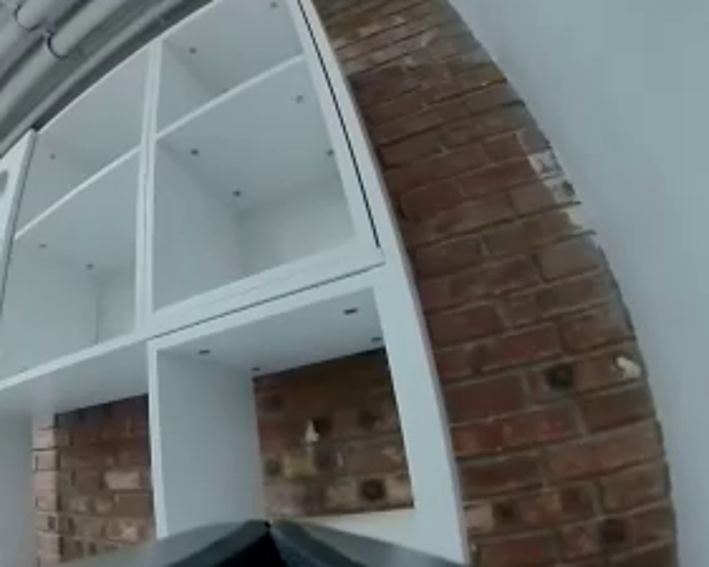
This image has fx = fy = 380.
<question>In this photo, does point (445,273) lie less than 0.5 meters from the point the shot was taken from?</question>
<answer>No</answer>
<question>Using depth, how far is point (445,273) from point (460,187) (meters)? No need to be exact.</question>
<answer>~0.16 meters</answer>
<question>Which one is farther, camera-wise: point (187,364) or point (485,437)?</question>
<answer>Point (485,437)</answer>
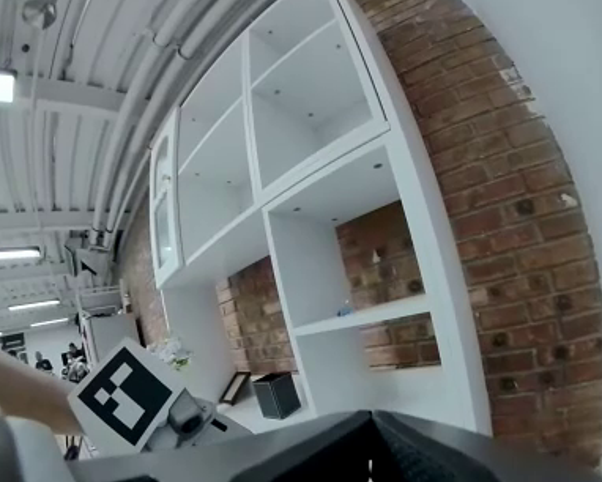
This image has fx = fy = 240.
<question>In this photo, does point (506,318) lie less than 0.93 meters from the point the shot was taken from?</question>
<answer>Yes</answer>
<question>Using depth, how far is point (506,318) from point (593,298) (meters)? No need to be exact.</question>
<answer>~0.21 meters</answer>
